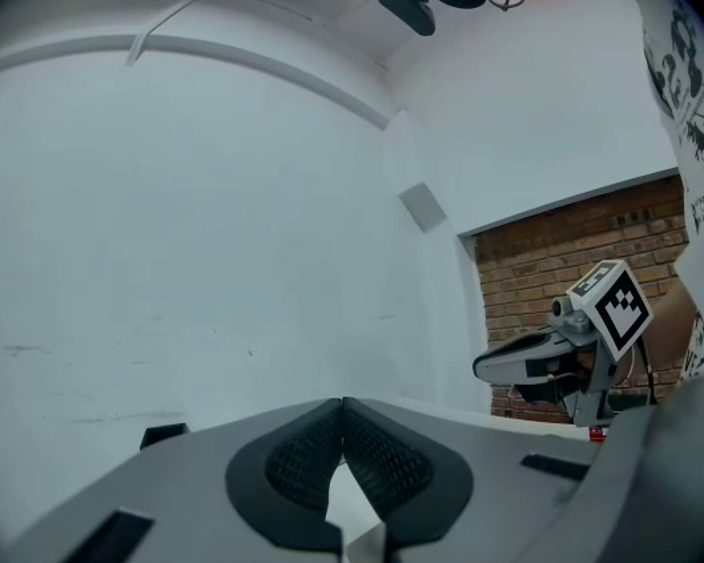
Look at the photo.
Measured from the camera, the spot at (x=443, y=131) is 0.917 m away.
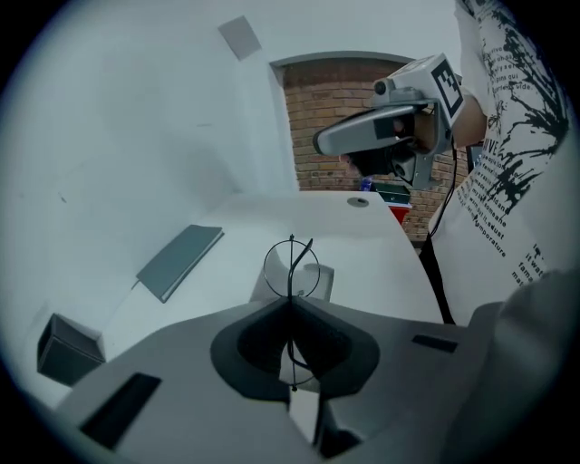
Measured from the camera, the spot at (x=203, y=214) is 0.456 m away.
